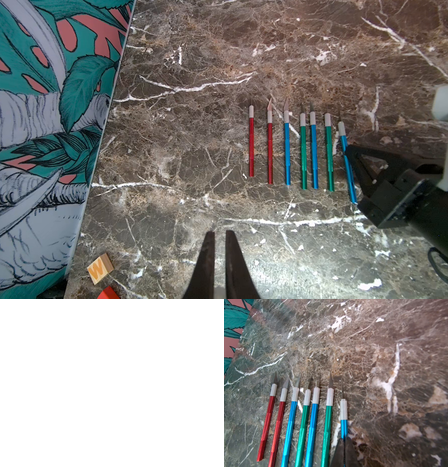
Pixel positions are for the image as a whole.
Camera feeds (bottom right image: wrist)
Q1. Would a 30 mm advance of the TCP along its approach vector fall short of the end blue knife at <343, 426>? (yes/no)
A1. no

